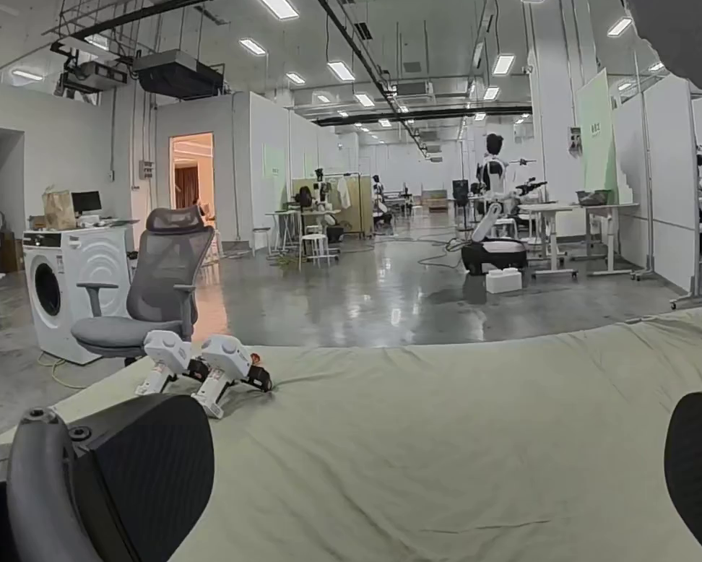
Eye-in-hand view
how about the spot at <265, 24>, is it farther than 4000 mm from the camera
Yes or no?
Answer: Yes.
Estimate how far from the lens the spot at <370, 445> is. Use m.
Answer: 0.792 m.
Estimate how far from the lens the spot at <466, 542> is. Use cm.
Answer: 50.1 cm.
